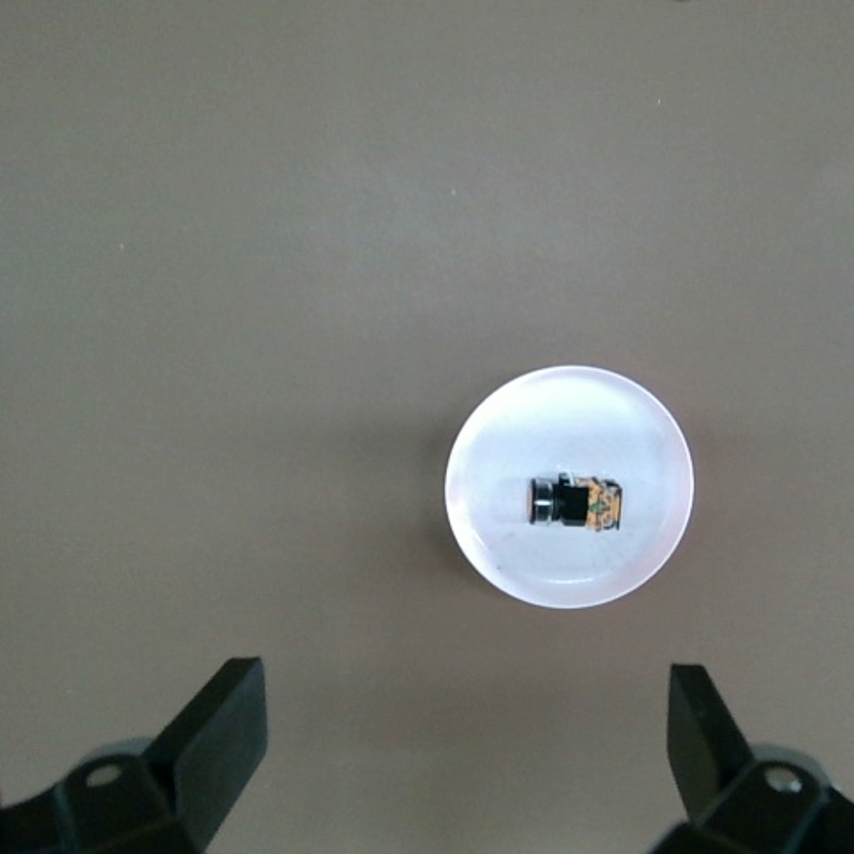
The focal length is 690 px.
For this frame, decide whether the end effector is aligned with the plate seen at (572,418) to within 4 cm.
Nope
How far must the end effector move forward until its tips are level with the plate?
36.2 cm in the pointing direction.
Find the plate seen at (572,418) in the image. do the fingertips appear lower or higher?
In the image, the fingertips appear lower than the plate seen at (572,418).
